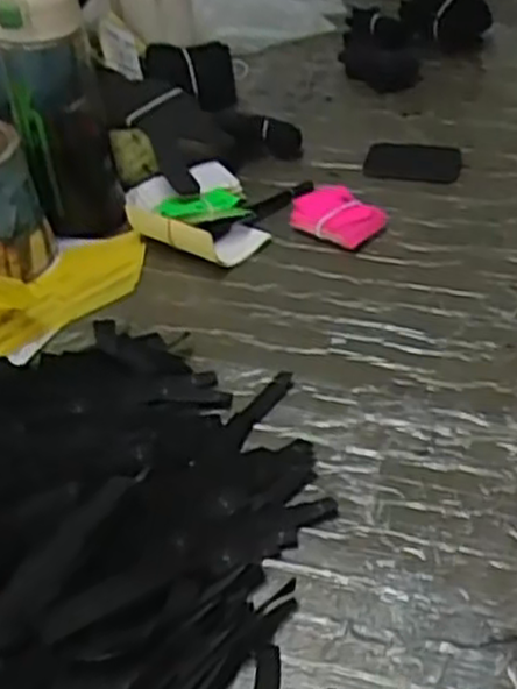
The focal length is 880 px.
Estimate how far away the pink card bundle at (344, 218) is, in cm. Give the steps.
Edge pixels: (295, 198), (380, 232)
Actual span ≈ 7.8 cm
Span in the image = √((380 - 295)² + (232 - 198)²) = 92 px
Distance from the camera = focal length × actual span / span in the image = 880 × 7.8 / 92 = 74.6 cm
